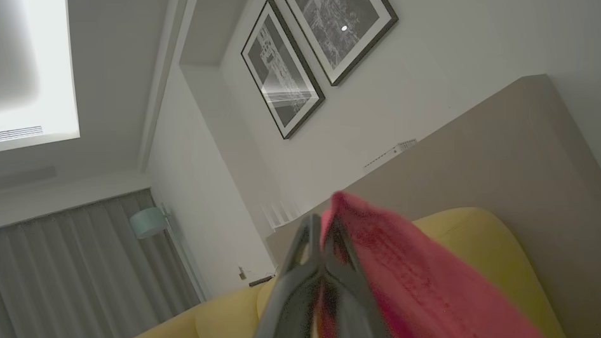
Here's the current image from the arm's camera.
The distance from the camera to the point at (307, 136) is 173 centimetres.
The camera is separated from the point at (134, 149) by 316 centimetres.
The real-world distance between the point at (307, 136) and the point at (134, 149) is approximately 220 centimetres.
The point at (8, 30) is at a depth of 169 centimetres.
Seen from the camera, the point at (257, 54) lies at a depth of 187 centimetres.
